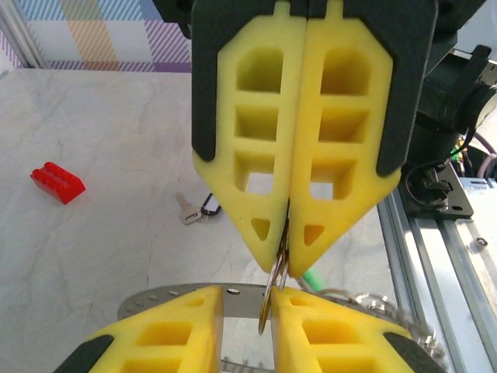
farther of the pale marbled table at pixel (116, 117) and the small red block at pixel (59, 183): the pale marbled table
